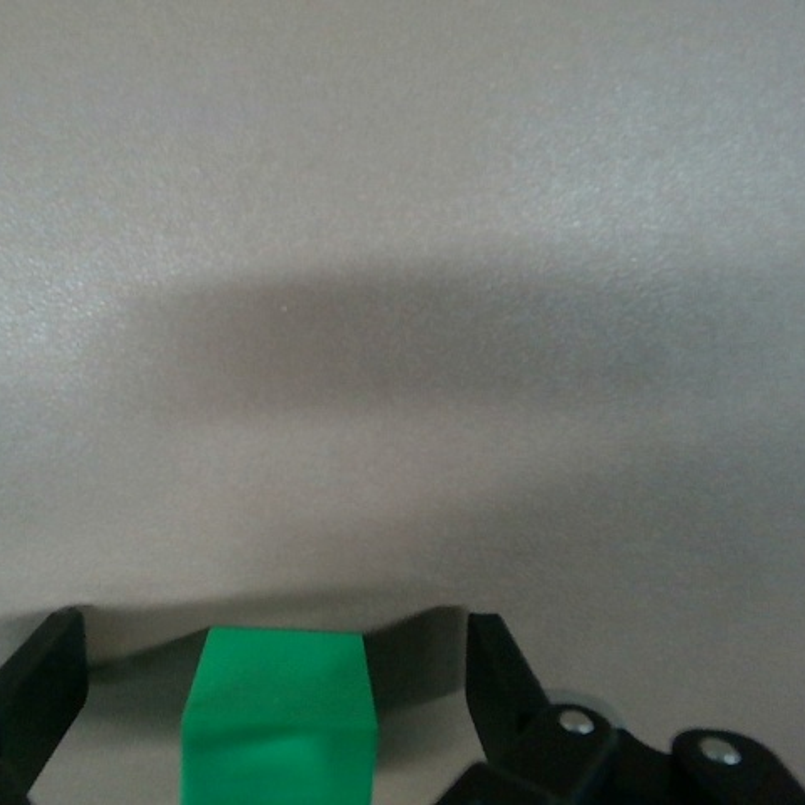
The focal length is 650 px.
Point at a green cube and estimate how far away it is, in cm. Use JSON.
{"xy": [279, 718], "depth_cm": 11.8}
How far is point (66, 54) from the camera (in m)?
0.137
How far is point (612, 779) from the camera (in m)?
0.098
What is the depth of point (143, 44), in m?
0.137
